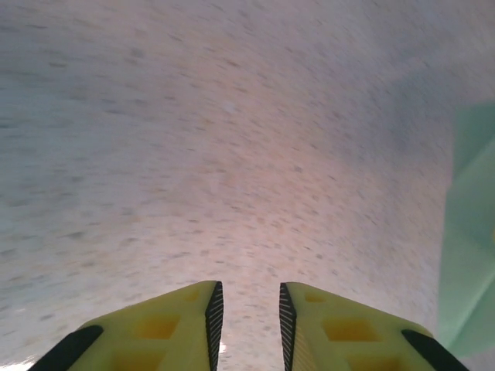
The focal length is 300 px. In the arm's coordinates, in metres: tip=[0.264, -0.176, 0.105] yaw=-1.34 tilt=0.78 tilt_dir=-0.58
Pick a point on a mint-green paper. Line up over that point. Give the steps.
Mint-green paper: at (466, 294)
Spot straight below the gripper: (153, 249)
Error right in the picture ≈ 0.414 m
Error up in the picture ≈ -0.099 m
Picture right, in the arm's axes = (cos(yaw), sin(yaw)) = (cos(-1.34), sin(-1.34)) = (0.229, -0.973)
Picture up, in the arm's axes = (-sin(yaw), cos(yaw)) = (0.973, 0.229)
Move = error right · picture right + error up · picture up = 0.414 · (0.229, -0.973) + (-0.099) · (0.973, 0.229) = (-0.002, -0.425) m
Target = tip + move = (0.264, -0.176) + (-0.002, -0.425) = (0.262, -0.601) m
Length of the move = √((-0.002)² + (-0.425)²) = 0.425 m
Lined up already (within 0.02 m)? 0.425 ≥ 0.02, so no
